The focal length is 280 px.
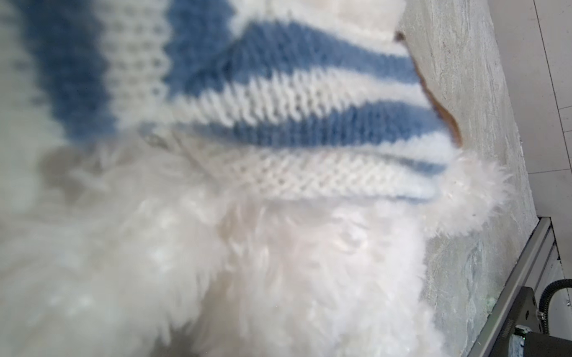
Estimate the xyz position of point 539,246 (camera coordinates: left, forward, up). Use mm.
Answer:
(-408, 465, -102)

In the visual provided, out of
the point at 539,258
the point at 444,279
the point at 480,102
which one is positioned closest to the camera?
the point at 444,279

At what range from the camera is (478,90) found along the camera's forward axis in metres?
0.389

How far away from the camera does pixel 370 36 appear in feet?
0.223

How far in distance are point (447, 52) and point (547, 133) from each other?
12.61 inches

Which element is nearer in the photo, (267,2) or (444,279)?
(267,2)

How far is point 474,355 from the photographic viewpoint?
0.290 m

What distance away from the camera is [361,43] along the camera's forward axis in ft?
0.214

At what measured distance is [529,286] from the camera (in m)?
0.409

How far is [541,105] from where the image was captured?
50.1 centimetres

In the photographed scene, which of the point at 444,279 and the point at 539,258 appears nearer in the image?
the point at 444,279

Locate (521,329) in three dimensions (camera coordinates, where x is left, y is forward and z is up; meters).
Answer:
(-0.270, 0.331, -0.161)

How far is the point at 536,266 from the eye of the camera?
0.439 m

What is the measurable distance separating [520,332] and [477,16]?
1.324 feet

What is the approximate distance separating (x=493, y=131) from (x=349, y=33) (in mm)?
445

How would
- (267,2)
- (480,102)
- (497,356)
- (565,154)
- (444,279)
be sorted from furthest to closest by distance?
(565,154)
(480,102)
(497,356)
(444,279)
(267,2)

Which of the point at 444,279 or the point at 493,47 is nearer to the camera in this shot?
the point at 444,279

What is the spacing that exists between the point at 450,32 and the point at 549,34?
263 millimetres

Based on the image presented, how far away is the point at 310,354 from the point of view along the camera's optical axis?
63mm

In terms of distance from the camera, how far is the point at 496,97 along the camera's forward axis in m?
0.437

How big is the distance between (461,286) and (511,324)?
9.9 centimetres

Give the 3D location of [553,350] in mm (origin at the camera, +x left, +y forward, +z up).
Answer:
(-277, 301, -165)

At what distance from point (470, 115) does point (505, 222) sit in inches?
5.91
